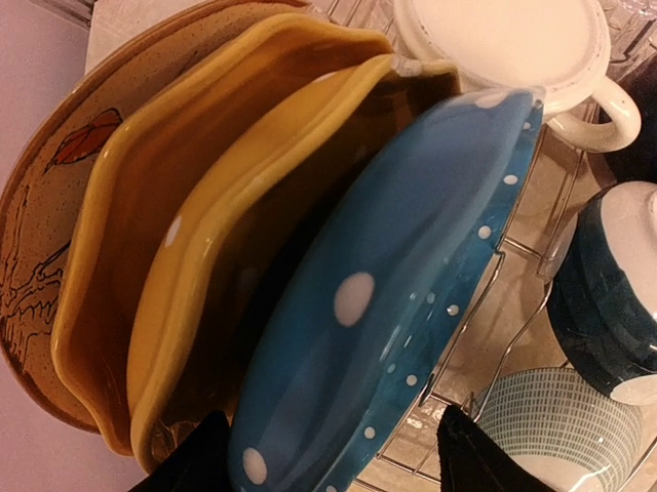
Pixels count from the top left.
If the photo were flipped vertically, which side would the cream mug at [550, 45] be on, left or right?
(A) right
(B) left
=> A
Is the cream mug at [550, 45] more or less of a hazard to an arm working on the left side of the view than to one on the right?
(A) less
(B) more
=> A
